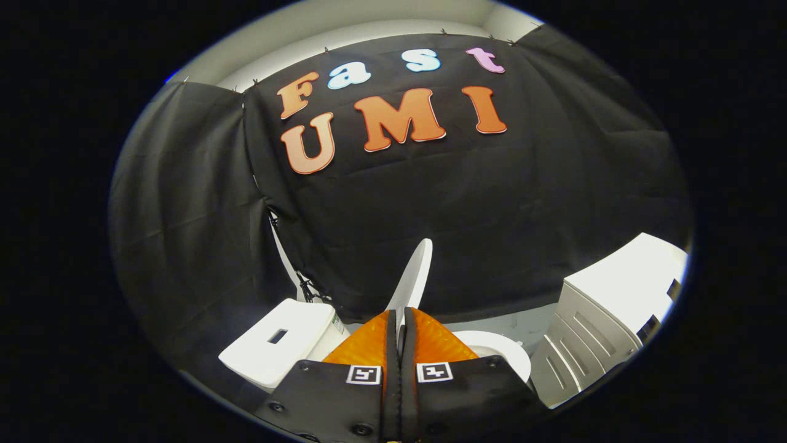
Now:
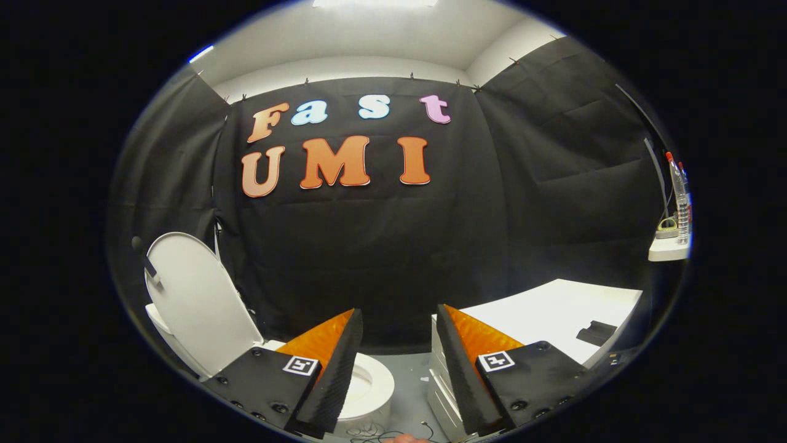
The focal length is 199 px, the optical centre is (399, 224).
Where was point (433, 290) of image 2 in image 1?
[522, 243]
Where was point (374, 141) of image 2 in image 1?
[437, 92]
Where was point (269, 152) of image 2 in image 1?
[314, 122]
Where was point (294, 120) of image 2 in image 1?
[331, 85]
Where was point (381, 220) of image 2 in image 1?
[468, 175]
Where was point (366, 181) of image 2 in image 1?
[442, 133]
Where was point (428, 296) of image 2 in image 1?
[518, 250]
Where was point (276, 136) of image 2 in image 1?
[316, 105]
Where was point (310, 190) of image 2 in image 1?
[377, 152]
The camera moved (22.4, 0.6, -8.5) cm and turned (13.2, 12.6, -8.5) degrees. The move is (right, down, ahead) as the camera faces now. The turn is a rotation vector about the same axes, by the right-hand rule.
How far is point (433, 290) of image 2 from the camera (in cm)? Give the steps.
Match in image 1: (522, 243)
Lens distortion: too large to triangulate
Depth by eye ≈ 100.5 cm
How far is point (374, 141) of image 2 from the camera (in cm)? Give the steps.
Match in image 1: (437, 92)
Lens distortion: too large to triangulate
Depth by eye ≈ 96.2 cm
